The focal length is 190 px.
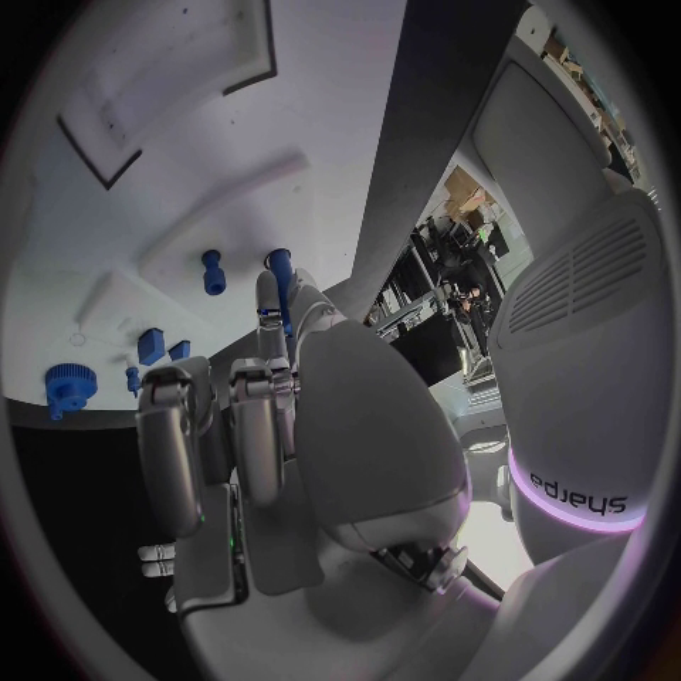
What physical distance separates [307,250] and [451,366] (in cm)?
140.4

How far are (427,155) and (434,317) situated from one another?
1284 mm

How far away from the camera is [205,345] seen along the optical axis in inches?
7.40

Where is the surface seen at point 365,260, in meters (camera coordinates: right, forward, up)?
(0.040, 0.247, 0.086)

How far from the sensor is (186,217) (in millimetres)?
73

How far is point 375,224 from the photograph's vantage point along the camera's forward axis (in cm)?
18.7

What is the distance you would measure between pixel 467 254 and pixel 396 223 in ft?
9.06

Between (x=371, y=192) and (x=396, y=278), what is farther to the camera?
(x=396, y=278)

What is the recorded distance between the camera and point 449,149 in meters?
0.13

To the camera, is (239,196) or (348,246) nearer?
(239,196)

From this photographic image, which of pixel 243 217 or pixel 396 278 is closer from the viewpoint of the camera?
pixel 243 217

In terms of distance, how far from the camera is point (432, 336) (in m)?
1.27

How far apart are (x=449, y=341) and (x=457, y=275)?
159.1 cm

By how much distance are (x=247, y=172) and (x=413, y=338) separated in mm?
1392

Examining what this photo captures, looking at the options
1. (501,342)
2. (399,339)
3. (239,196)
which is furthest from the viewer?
(399,339)

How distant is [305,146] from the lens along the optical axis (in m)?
0.08

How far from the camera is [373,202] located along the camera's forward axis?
154 millimetres

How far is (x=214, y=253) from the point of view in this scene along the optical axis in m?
0.10

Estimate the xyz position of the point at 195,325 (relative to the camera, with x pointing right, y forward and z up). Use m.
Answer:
(-0.130, 0.148, 0.010)

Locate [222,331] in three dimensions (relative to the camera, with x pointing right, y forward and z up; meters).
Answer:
(-0.124, 0.187, 0.007)

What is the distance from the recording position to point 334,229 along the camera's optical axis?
0.15 m

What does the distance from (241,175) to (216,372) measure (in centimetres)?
27.7

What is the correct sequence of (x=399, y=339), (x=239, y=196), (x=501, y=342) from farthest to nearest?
(x=399, y=339), (x=501, y=342), (x=239, y=196)
